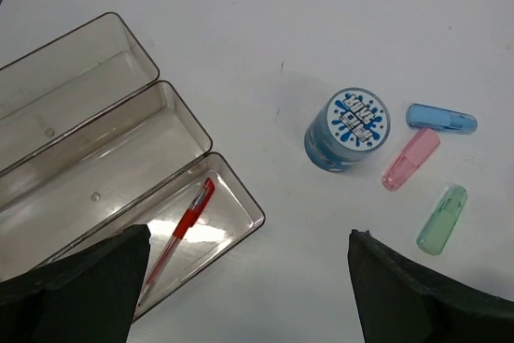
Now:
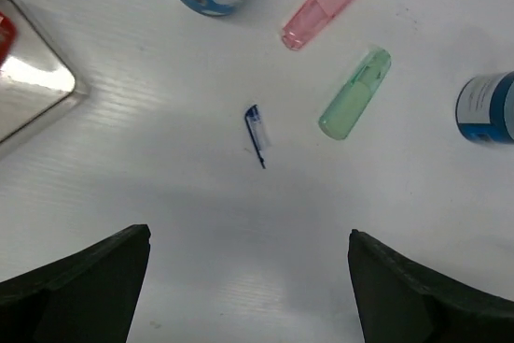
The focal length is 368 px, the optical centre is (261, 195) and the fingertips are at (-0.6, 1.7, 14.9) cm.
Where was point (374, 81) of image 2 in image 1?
[456, 209]
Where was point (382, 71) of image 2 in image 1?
[461, 201]
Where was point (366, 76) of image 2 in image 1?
[449, 205]
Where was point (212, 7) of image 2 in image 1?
[338, 166]
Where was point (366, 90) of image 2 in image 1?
[451, 216]
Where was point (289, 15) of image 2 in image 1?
[387, 168]
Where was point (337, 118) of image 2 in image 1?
[431, 238]
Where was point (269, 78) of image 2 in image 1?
[375, 211]
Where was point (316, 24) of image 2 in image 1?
[407, 172]
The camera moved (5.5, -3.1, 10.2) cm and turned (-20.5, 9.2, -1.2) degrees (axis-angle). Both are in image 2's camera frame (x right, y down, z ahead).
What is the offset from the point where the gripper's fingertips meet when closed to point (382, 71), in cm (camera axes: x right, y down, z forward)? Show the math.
In image 1: (461, 201)
Lens distortion: small, but the point shifts too little to triangulate reliably
Depth by eye: about 30.7 cm
Right of the camera = (x - centre x) * depth / focal length = (382 - 261) * 30.7 / 368 = 10.1 cm
Down from the camera = (y - centre y) * depth / focal length = (71 - 195) * 30.7 / 368 = -10.3 cm
From the fingertips = (right, down, depth) - fingertips = (10.1, -10.3, 30.7) - (-0.6, 1.7, 14.9) = (10.7, -12.0, 15.8) cm
Between the fingers? no
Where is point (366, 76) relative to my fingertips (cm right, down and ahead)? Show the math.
In image 1: (449, 205)
Lens distortion: small, but the point shifts too little to triangulate reliably
Depth by eye: about 30.2 cm
Right of the camera = (x - centre x) * depth / focal length = (366 - 261) * 30.2 / 368 = 8.6 cm
Down from the camera = (y - centre y) * depth / focal length = (76 - 195) * 30.2 / 368 = -9.8 cm
From the fingertips = (right, down, depth) - fingertips = (8.6, -9.8, 30.2) - (-0.6, 1.7, 14.9) = (9.2, -11.5, 15.3) cm
Between the fingers? no
